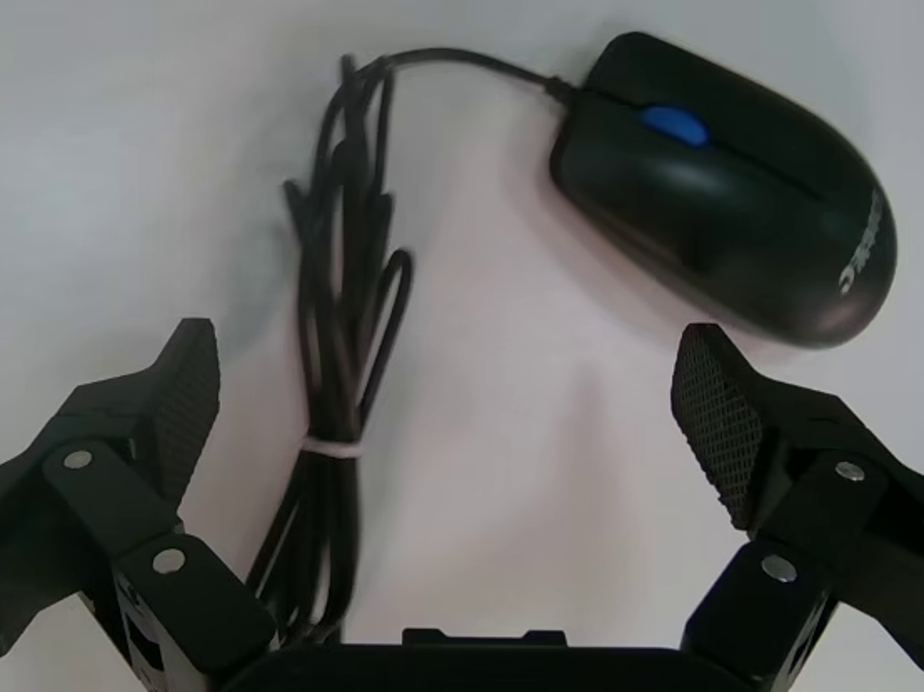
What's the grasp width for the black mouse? About 6.0 cm
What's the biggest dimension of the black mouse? About 10.1 cm
